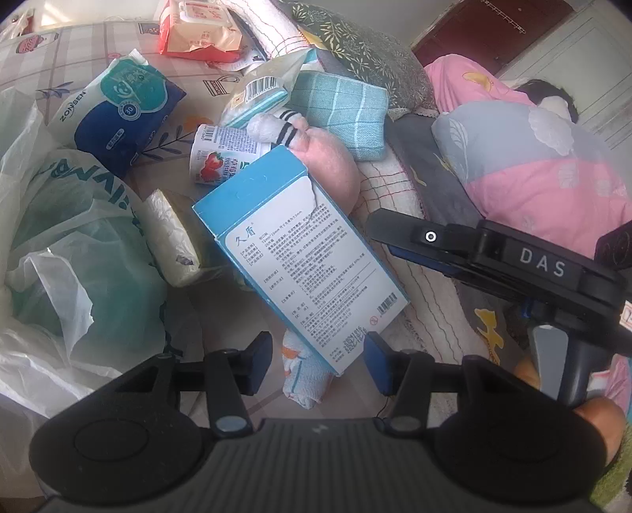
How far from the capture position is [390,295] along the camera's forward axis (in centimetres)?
18.7

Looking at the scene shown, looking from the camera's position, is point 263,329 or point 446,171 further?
point 446,171

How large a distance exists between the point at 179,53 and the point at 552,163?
57.9 centimetres

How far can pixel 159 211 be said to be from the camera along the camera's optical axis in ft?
0.464

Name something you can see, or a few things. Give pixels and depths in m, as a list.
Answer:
- folded blanket (390, 191): 0.282 m
- striped sock (304, 375): 0.184 m
- blue box (300, 252): 0.167 m
- pink plush (332, 165): 0.215 m
- crinkly plastic bag (75, 252): 0.085 m

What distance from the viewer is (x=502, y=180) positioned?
0.406 meters

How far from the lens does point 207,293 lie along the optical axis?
0.200 m

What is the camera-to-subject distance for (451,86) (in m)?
0.559

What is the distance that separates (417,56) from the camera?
2.163 metres

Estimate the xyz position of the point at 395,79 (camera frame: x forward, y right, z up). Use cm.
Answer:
(44.2, 13.8, 34.3)

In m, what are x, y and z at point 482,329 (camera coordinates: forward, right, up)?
(0.316, 0.199, -0.073)

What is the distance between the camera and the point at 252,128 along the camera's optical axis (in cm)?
20.4

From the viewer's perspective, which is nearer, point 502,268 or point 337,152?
point 502,268

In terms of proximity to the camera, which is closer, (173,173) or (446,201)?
(173,173)

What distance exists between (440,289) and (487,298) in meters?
0.144

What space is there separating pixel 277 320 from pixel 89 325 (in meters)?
0.151

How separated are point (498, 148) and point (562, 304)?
1.361 ft

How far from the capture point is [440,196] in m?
0.414
